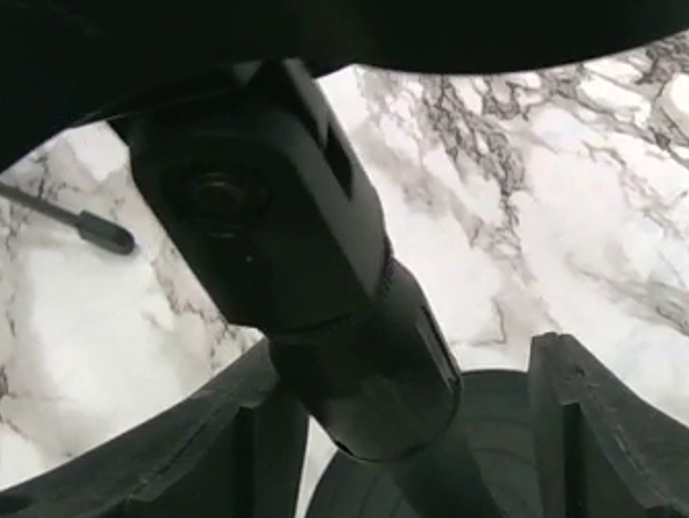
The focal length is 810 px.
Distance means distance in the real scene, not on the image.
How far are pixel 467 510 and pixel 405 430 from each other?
2.43 inches

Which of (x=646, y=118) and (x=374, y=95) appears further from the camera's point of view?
(x=374, y=95)

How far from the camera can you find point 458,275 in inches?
11.17

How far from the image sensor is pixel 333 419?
12.1 cm

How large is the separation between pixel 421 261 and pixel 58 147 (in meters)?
0.197

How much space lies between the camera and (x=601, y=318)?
256mm

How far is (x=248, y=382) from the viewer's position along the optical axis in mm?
119

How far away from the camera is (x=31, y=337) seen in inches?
13.15

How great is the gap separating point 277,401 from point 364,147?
22.1 cm

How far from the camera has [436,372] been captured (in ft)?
0.396

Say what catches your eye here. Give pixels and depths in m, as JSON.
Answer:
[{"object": "post", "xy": [376, 349], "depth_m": 0.108}]

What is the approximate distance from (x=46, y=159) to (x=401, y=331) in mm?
323

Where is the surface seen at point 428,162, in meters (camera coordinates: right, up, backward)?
(0.033, 0.038, -0.317)

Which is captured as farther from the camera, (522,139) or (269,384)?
(522,139)

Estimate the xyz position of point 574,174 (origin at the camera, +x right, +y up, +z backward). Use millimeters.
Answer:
(85, 31, -291)

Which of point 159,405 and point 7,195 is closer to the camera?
point 159,405

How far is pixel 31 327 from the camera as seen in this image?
0.337 meters

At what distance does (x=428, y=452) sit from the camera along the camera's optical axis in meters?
0.139
